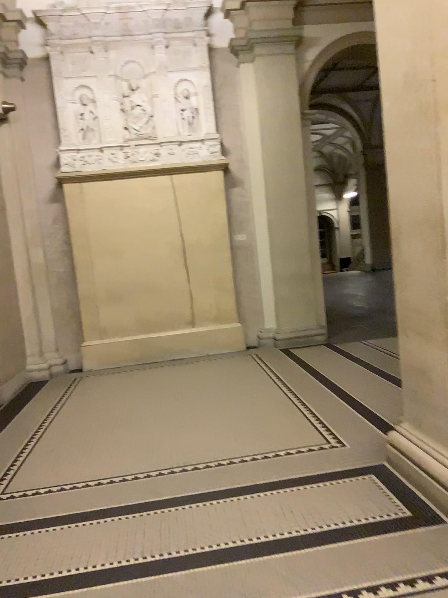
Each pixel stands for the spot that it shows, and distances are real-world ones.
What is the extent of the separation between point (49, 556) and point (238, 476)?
3.85ft

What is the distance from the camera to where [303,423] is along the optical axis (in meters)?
3.90

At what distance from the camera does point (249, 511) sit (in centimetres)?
268

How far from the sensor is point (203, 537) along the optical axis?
8.16 ft

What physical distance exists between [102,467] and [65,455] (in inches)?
17.1

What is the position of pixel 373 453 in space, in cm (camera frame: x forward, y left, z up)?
(326, -99, -105)

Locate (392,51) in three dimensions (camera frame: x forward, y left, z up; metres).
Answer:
(2.59, -0.88, 1.26)

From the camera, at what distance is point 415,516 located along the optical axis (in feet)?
8.14

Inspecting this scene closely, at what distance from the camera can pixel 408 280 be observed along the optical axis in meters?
2.67

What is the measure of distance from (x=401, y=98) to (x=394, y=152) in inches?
10.6

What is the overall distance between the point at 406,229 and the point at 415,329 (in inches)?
21.2

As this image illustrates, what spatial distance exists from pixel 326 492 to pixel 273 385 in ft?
7.10

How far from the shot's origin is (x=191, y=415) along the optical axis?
432cm

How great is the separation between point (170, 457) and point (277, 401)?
1303 millimetres

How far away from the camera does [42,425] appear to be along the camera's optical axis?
4.43 meters

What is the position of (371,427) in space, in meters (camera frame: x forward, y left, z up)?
(3.69, -1.10, -1.00)

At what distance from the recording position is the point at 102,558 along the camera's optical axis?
2.40m

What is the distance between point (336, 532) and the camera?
7.93ft
